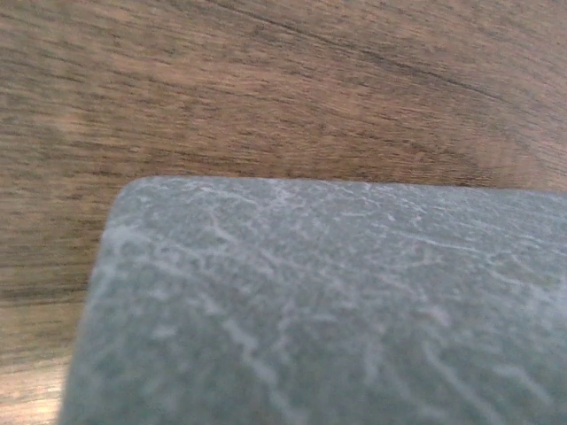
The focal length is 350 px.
How far from the camera would you say the point at <47, 131> is?
A) 18 millimeters
B) 9 millimeters
C) 68 millimeters
D) 35 millimeters
Answer:
C) 68 millimeters
How far from the camera would you say the point at <27, 335> is?
A) 37 millimeters
B) 78 millimeters
Answer:
B) 78 millimeters
How far from the camera would you say the point at <313, 206> is?
A) 10 millimeters
B) 38 millimeters
C) 72 millimeters
D) 20 millimeters
Answer:
C) 72 millimeters
How far from the camera would you say the point at <267, 137> is?
A) 84 millimeters
B) 42 millimeters
Answer:
A) 84 millimeters
How far from the camera would you say the point at <240, 112> is?
A) 120 millimeters
B) 80 millimeters
Answer:
B) 80 millimeters
How far from the camera would you say the point at <429, 179> is?
A) 106 millimeters
B) 67 millimeters
Answer:
A) 106 millimeters
Give me the depth of the point at <246, 64>.
A) 78 millimeters
B) 33 millimeters
C) 51 millimeters
Answer:
A) 78 millimeters
What distance separates the point at <240, 112> from the point at <313, 206>?
A) 14 millimeters
B) 29 millimeters
Answer:
B) 29 millimeters
